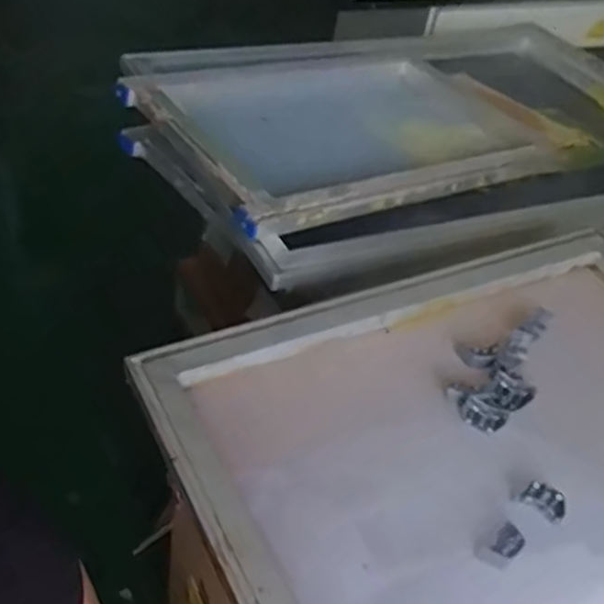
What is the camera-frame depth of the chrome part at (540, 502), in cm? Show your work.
Edges: (525, 488), (565, 514)
Real size parallel to the image plane ≈ 4.1 cm
Size in the image = √((565 - 525)² + (514 - 488)²) = 48 px
Focal length ≈ 710 px
Distance from the camera = focal length · real size / size in the image = 710 · 4.1 / 48 = 60.6 cm
